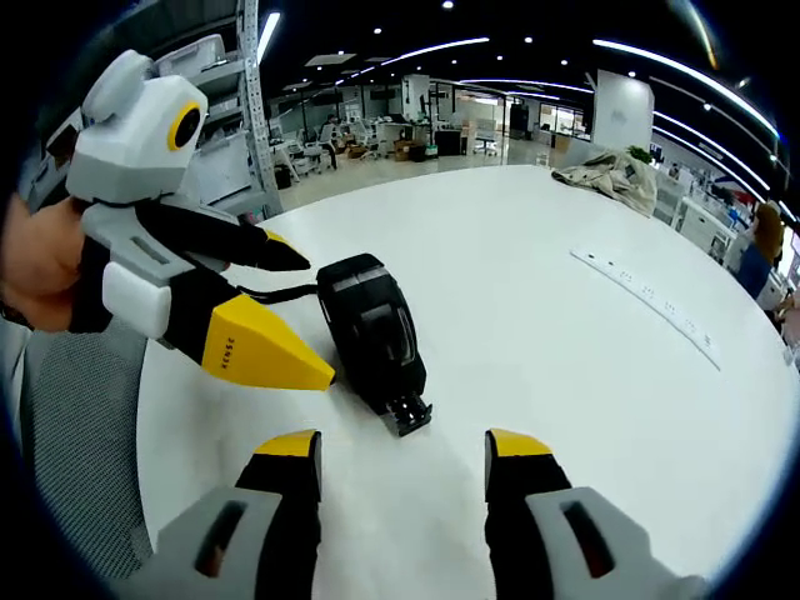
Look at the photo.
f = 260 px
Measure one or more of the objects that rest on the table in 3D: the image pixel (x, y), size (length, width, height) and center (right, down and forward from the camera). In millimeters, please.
1. black stapler: [369, 320]; [86, 44, 85]; [-14, 34, 162] mm

